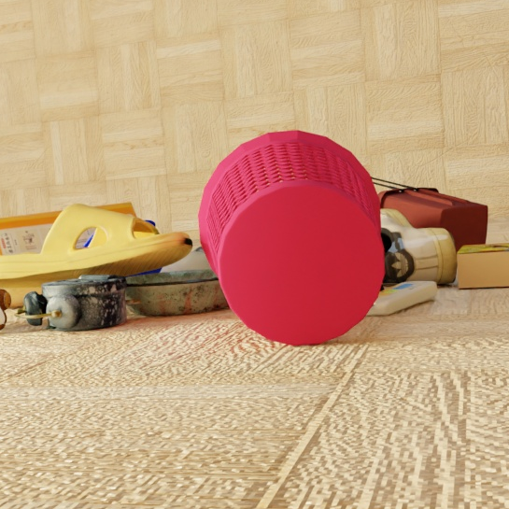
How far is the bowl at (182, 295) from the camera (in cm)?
97.3
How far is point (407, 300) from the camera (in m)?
0.83
